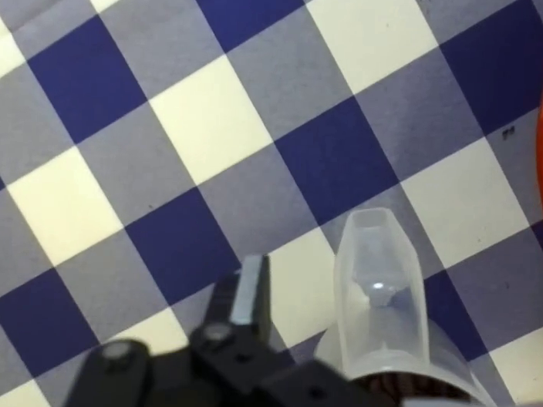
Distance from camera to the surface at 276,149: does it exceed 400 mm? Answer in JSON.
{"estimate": false}

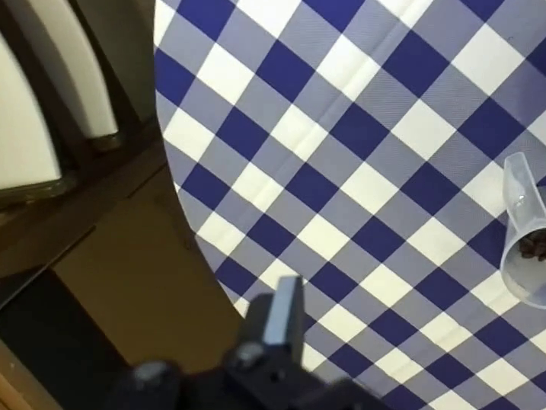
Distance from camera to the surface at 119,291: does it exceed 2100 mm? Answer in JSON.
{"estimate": false}

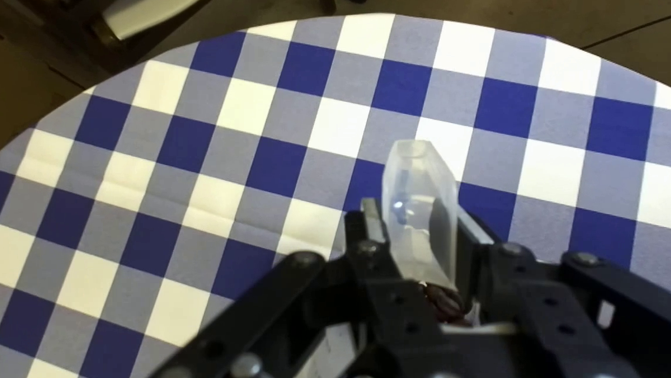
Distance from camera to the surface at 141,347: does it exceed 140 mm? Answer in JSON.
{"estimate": true}

